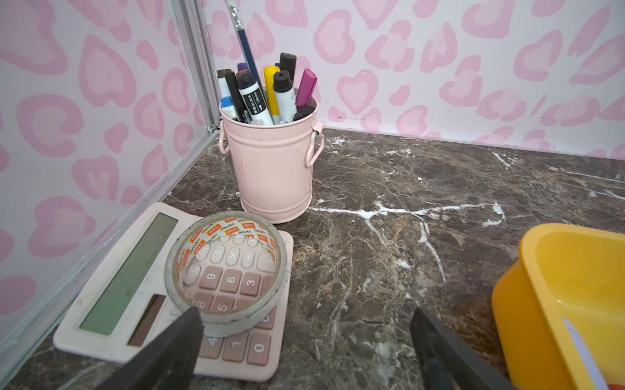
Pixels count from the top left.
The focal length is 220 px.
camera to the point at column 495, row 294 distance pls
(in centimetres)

18.1 centimetres

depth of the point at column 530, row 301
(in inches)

5.5 inches

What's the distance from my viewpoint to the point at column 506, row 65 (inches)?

13.6 inches

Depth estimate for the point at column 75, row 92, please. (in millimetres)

240 millimetres

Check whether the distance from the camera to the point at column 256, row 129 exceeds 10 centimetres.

yes

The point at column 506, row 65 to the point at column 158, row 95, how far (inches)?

21.6 inches

